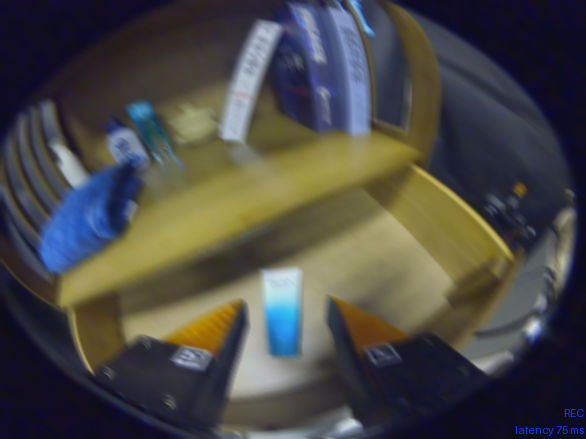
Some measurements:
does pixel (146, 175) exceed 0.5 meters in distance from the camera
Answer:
no
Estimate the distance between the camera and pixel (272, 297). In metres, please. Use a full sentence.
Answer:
Pixel (272, 297) has a depth from the camera of 0.21 meters.
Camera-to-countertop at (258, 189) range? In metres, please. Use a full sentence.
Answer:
The range from the camera to the countertop at (258, 189) is 0.18 meters.
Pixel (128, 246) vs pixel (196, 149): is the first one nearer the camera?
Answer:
yes
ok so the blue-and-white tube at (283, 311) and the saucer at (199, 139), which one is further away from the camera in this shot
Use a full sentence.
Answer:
Comparing the blue-and-white tube at (283, 311) with the saucer at (199, 139), the object at greater depth is the saucer.
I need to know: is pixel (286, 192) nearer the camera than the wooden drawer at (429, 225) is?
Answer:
yes
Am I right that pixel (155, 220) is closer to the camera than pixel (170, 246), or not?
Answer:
no
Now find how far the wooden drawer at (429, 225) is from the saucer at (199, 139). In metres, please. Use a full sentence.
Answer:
As the crow flies, the saucer at (199, 139) to the wooden drawer at (429, 225) is 0.38 meters.
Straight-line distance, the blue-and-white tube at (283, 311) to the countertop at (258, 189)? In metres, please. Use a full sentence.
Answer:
The blue-and-white tube at (283, 311) and the countertop at (258, 189) are 0.15 meters apart.
